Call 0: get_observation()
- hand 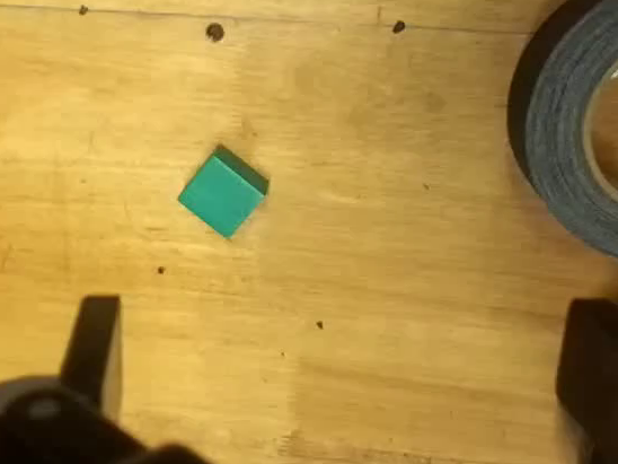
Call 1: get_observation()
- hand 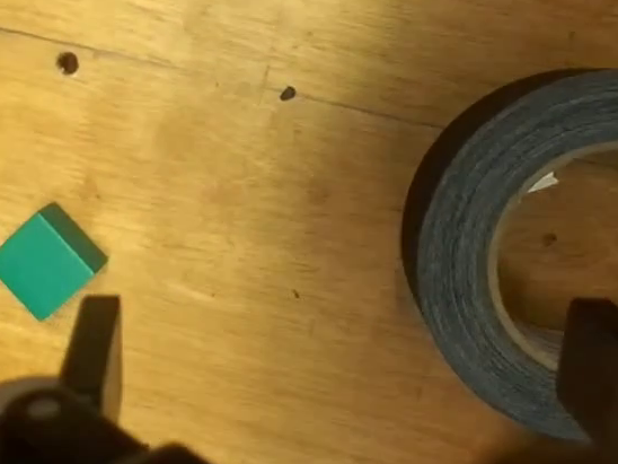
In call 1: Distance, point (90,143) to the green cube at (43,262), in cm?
5.2 cm
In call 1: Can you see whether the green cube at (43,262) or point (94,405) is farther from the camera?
the green cube at (43,262)
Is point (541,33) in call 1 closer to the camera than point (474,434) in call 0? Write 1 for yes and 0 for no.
1
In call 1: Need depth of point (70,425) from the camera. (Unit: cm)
10.8 cm
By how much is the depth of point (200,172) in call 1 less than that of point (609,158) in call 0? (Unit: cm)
8.8 cm
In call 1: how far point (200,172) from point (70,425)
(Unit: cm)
23.1 cm
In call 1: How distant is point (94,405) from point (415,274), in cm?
19.6 cm
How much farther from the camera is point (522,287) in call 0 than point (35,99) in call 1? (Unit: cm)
12.3 cm
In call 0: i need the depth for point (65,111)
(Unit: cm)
42.9 cm
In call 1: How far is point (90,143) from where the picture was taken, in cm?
33.0 cm
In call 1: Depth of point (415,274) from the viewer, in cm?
30.3 cm
